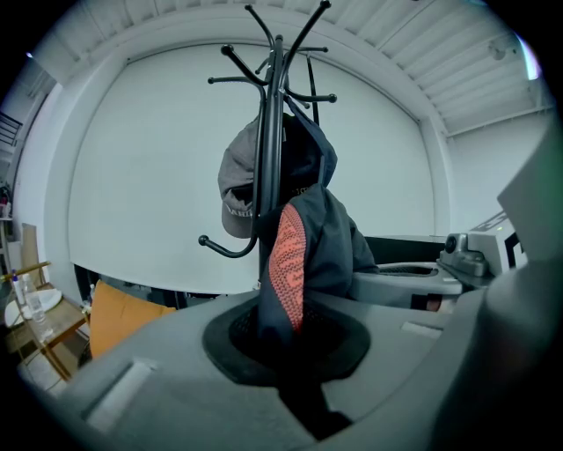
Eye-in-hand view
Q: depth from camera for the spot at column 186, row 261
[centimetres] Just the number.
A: 50.7
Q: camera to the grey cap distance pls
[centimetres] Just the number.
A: 23.1
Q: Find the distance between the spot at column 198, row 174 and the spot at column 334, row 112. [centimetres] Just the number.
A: 91.3
